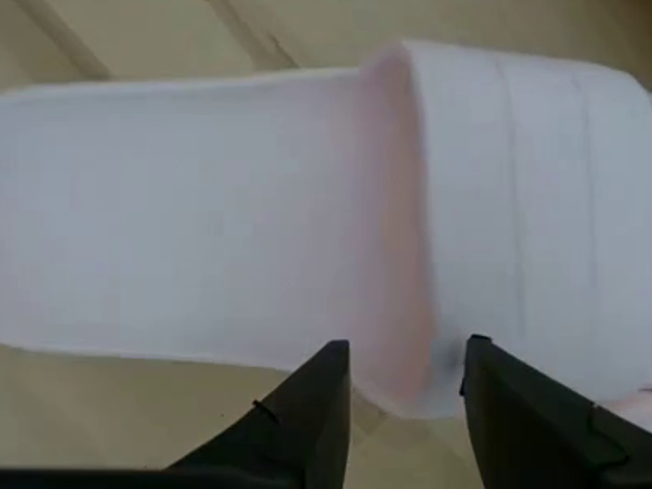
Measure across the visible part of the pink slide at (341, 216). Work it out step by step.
Actual span ≈ 9.1 cm
Edges: (328, 69), (356, 384)
Apparent span = sqrt((356 - 328)^2 + (384 - 69)^2) = 316 px
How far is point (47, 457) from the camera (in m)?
0.19
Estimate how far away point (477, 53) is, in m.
0.13
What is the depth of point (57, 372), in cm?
18.6
